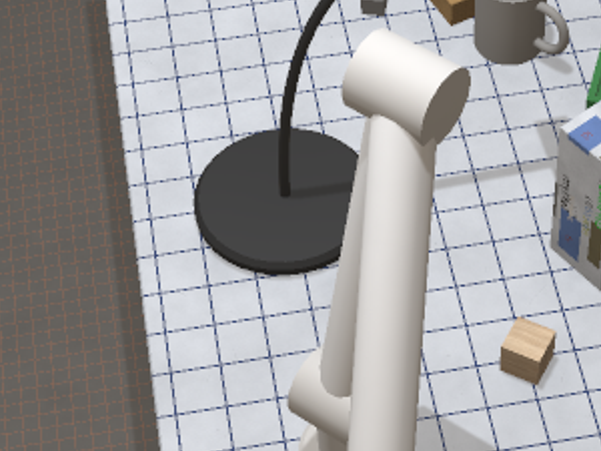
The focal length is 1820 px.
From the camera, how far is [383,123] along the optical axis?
48.27 inches

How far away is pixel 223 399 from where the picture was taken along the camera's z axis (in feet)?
5.068

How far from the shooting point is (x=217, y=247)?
64.15 inches

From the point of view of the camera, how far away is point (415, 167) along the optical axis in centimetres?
122.6

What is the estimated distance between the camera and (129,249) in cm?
251.7

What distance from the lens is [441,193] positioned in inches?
65.85

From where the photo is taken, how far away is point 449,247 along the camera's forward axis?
1633mm

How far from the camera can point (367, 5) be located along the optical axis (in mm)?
1809

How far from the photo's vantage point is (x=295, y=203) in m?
1.651
